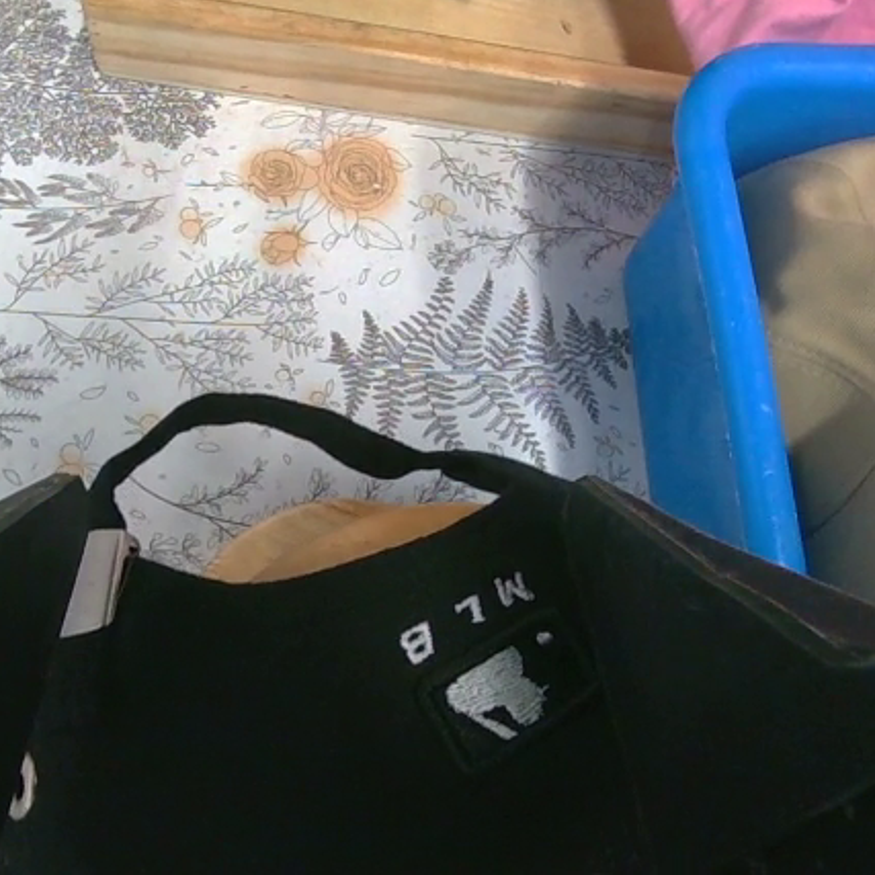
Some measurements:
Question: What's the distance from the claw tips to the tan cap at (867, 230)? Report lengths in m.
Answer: 0.231

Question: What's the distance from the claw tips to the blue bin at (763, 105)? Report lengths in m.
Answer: 0.260

